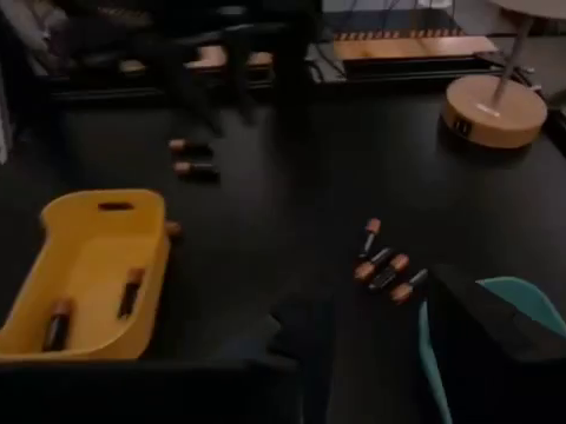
Input: Are my fingertips within 90 centimetres of the yellow tray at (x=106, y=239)?
Output: yes
